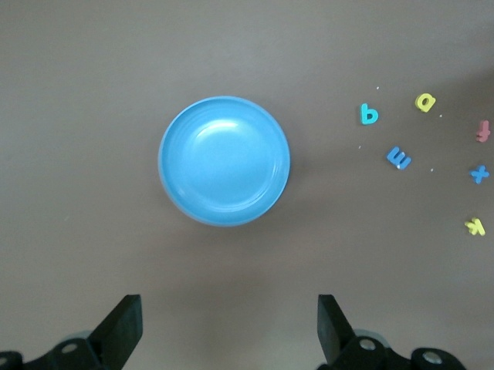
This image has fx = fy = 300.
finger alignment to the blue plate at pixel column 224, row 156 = left by 2.9 cm; up by 8.6 cm
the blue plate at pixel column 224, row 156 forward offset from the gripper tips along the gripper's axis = 31.2 cm
